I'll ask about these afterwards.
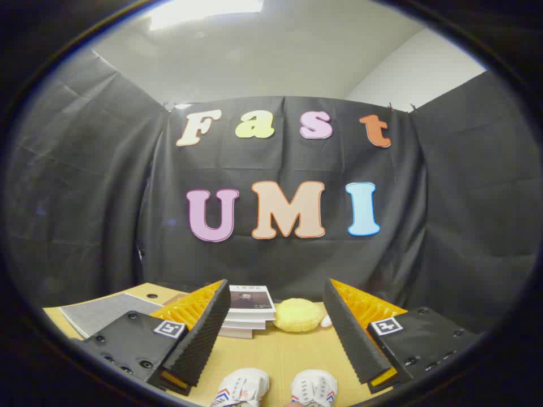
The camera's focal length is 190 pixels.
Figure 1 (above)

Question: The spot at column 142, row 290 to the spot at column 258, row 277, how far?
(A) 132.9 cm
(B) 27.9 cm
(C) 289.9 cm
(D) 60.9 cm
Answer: D

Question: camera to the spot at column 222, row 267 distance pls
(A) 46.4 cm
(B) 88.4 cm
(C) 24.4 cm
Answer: B

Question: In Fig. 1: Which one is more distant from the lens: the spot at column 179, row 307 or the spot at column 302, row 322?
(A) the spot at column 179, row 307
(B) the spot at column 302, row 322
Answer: B

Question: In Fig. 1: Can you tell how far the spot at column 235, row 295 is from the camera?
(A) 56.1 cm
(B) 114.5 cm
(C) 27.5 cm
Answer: A

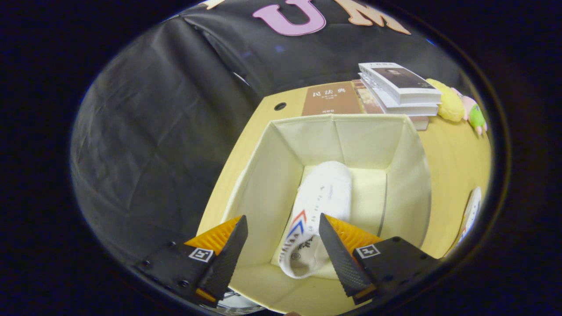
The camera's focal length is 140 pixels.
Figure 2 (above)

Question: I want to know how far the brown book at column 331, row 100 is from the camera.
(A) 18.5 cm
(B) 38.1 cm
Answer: B

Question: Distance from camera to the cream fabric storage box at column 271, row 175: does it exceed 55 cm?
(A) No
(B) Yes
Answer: A

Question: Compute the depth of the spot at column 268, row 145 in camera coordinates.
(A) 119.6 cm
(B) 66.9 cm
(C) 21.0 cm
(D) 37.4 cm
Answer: C

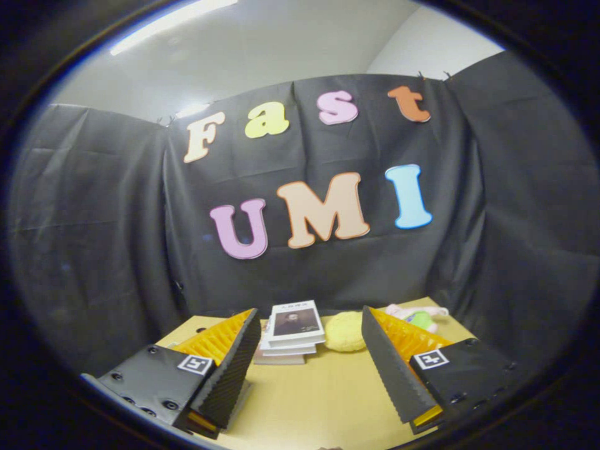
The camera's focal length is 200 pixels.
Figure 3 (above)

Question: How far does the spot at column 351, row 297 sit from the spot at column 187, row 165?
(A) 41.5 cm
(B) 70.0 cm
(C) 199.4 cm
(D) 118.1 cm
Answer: D

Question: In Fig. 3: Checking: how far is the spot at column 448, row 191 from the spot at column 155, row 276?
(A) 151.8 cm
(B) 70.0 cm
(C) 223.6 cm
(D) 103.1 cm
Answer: A

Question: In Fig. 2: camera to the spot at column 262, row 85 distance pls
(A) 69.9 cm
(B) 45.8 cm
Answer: A

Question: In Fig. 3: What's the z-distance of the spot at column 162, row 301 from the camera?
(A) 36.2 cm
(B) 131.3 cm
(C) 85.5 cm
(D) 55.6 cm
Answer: C

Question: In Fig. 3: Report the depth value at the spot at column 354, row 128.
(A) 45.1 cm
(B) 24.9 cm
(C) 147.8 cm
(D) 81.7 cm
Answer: D

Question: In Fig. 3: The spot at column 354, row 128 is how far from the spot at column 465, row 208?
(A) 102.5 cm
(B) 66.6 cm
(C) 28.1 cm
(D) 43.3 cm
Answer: B

